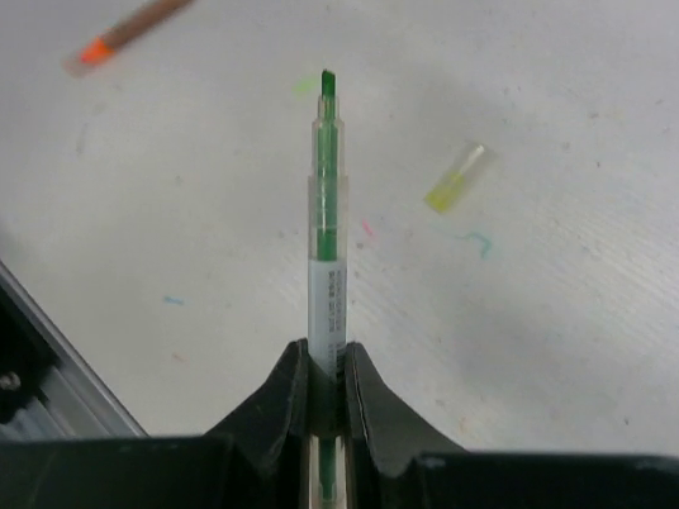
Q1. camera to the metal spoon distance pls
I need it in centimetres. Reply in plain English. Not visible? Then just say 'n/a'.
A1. n/a

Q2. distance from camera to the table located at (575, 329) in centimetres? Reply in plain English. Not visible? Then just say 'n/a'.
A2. About 23.9 cm.

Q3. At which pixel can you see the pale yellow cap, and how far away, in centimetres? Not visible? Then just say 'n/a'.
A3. (455, 177), 26.5 cm

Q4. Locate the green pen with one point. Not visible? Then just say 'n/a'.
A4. (324, 203)

